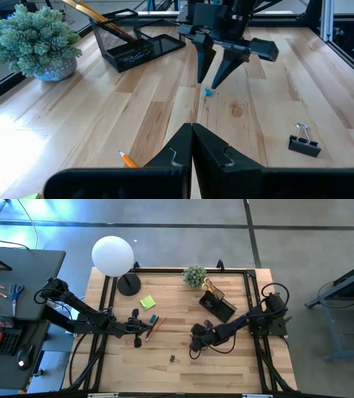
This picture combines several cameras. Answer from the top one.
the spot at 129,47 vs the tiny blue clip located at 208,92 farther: spot at 129,47
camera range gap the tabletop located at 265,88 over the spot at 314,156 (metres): 0.114
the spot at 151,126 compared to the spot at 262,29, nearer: spot at 151,126
